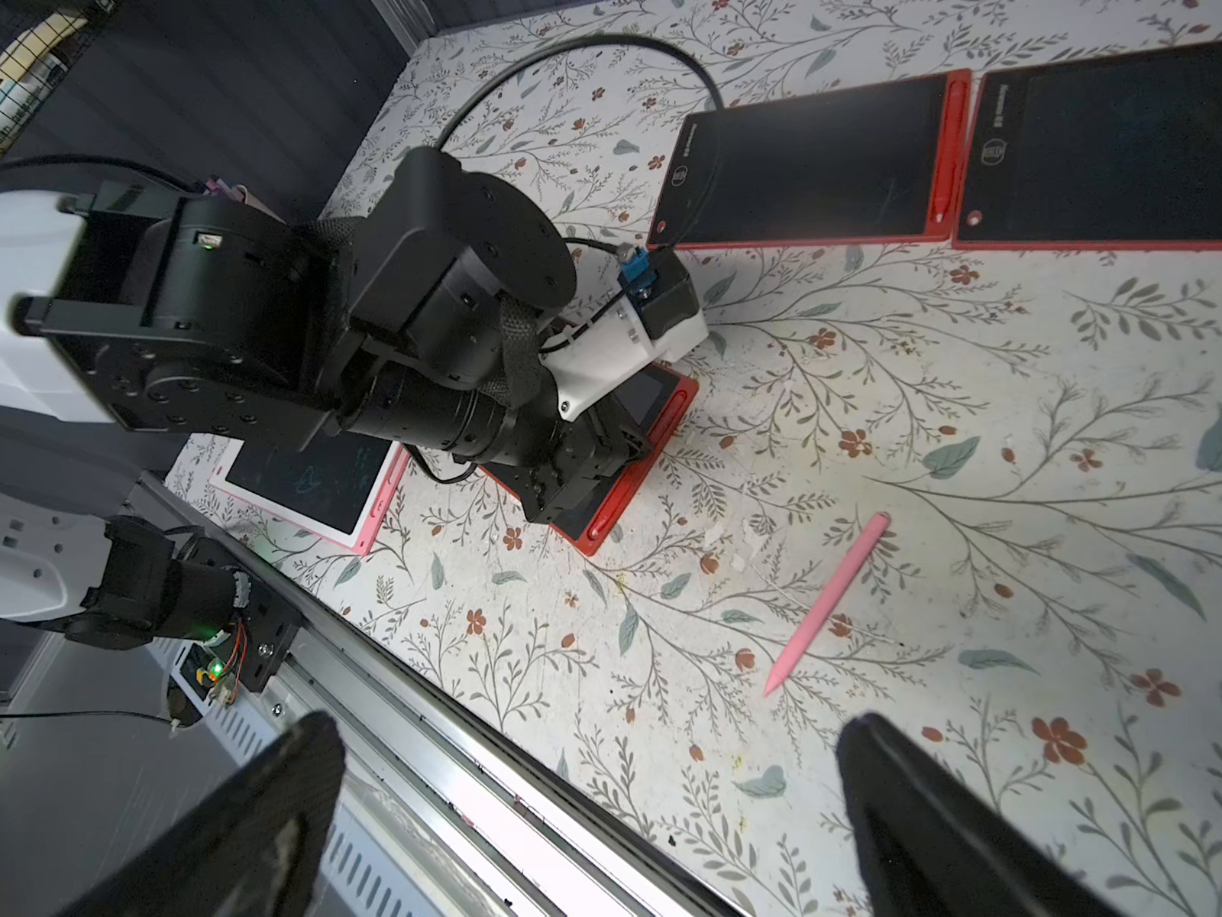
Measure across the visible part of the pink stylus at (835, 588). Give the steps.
True size: about 12.0 cm
Edge pixels: (764, 695), (885, 514)
Size in the image = sqrt((885 - 764)^2 + (695 - 514)^2) = 218 px
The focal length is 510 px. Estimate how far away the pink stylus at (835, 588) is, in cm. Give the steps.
Depth = focal length * true size / size in the image = 510 * 12.0 / 218 = 28.1 cm
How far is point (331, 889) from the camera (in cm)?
35.9
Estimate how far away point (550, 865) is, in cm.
30.8
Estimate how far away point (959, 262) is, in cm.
33.2
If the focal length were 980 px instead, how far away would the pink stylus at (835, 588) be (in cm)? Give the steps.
Depth = focal length * true size / size in the image = 980 * 12.0 / 218 = 53.9 cm
